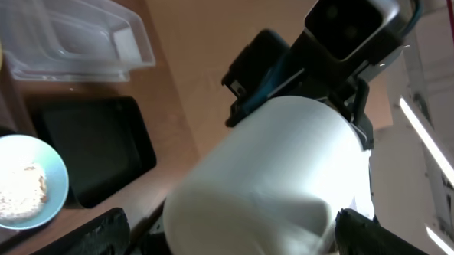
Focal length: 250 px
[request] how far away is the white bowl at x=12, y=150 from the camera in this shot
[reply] 33.5 centimeters
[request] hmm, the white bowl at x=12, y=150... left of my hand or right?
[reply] Left
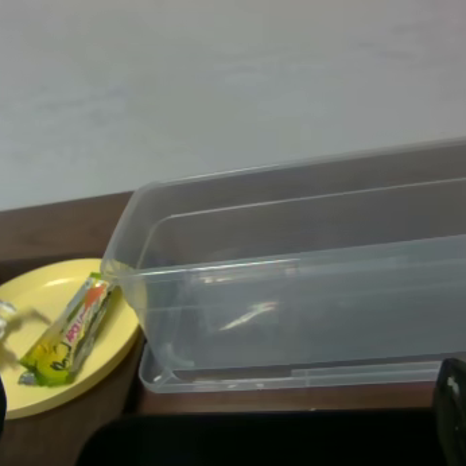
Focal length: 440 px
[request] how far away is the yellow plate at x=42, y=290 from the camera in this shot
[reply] 44.2 centimeters
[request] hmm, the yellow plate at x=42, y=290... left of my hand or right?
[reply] Left
